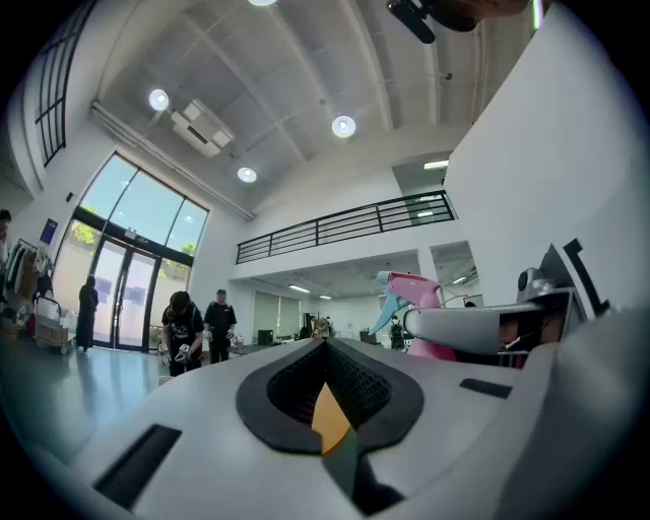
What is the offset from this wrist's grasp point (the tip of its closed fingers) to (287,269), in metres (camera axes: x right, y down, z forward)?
(-0.740, 0.088, 2.868)

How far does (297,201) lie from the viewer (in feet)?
12.043

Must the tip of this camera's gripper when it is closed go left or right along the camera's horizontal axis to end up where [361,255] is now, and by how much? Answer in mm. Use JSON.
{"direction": "right", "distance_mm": 584}

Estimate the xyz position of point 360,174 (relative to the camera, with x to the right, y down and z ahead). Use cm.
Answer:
(78.1, -197.4, 309.7)

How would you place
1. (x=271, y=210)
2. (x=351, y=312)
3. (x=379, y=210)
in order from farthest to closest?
(x=351, y=312) > (x=271, y=210) > (x=379, y=210)

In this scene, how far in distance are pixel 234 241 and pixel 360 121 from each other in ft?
14.614

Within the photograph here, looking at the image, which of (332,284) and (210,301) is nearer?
(210,301)

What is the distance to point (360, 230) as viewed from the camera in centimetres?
276.4

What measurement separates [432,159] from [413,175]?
923 millimetres

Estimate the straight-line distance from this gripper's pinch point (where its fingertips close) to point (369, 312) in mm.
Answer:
6209

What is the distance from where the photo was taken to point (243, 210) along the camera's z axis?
394.4 centimetres

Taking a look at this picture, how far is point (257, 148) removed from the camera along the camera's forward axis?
315.2 centimetres

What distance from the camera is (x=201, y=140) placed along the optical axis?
6.110 feet

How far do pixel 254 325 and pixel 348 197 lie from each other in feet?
14.302

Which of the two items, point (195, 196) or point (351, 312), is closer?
point (195, 196)

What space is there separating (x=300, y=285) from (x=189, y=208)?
12.358 feet

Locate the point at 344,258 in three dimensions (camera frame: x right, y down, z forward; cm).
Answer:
(33.6, -6.8, 257.2)

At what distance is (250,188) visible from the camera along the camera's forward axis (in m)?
4.320

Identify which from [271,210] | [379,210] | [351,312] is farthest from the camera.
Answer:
[351,312]

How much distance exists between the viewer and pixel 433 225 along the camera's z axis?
212.4 centimetres

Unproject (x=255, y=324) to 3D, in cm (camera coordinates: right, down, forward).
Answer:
(-211.1, 188.7, 424.5)

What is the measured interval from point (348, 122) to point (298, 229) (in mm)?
2367

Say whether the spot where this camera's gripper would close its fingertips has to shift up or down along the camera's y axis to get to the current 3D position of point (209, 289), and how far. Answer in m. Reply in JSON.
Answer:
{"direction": "down", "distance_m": 0.603}

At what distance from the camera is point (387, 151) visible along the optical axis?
9.272 ft

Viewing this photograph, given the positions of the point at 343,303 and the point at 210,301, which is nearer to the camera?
the point at 210,301

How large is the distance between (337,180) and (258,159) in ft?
7.320

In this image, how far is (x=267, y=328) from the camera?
15.308ft
